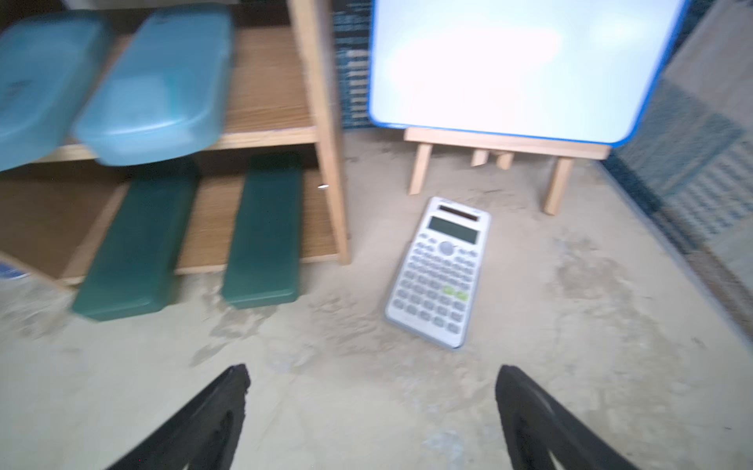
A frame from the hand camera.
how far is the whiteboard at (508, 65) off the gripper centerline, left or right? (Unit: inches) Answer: It's 5.8 inches right.
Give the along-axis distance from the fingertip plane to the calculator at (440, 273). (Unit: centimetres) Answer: Around 18.3 centimetres forward.
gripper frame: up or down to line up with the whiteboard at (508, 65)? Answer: It's up.
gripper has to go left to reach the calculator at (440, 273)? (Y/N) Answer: N
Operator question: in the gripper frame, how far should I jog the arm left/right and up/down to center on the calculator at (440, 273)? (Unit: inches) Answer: It's 2.9 inches right and 3.1 inches down in the gripper's frame.
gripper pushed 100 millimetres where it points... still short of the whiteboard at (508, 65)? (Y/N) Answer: Y
